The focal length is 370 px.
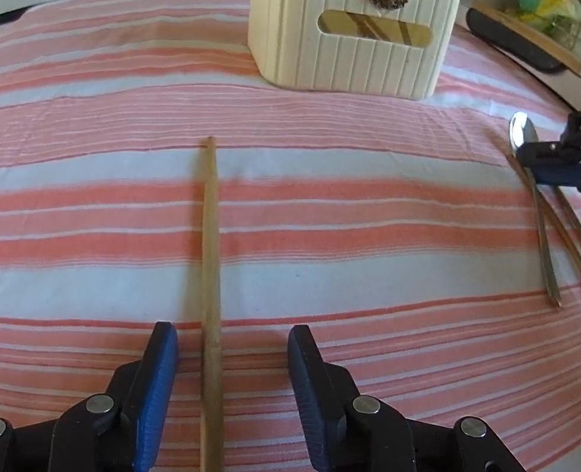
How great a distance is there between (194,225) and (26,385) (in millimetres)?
96

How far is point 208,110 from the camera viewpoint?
22.3cm

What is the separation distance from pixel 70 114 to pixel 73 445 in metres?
0.223

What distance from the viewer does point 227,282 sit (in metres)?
0.138

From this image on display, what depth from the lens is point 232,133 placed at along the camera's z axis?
0.208m

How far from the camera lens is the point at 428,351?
131 mm

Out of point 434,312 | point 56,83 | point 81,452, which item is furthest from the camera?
point 56,83

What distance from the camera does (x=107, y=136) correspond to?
0.192 m

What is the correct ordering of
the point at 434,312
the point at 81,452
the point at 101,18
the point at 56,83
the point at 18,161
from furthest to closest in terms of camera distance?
the point at 101,18, the point at 56,83, the point at 18,161, the point at 434,312, the point at 81,452

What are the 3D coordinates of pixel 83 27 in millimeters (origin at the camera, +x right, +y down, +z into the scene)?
(-241, -261, 343)

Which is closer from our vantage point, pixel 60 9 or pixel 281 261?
pixel 281 261

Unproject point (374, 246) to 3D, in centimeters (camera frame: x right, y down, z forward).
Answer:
(3.9, 0.5, 16.3)

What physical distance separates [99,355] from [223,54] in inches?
10.80

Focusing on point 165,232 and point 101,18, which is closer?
point 165,232

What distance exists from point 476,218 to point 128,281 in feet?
0.601

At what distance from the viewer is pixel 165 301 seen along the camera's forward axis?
0.418 feet

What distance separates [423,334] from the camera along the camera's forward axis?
0.444 ft

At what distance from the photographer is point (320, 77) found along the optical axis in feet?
0.848

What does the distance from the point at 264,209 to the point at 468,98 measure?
27.5 cm

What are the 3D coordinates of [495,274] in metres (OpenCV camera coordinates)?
(0.105, 0.018, 0.164)

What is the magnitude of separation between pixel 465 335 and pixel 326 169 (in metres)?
0.112

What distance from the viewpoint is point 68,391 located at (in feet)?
0.315

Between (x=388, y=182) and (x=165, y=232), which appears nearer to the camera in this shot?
(x=165, y=232)
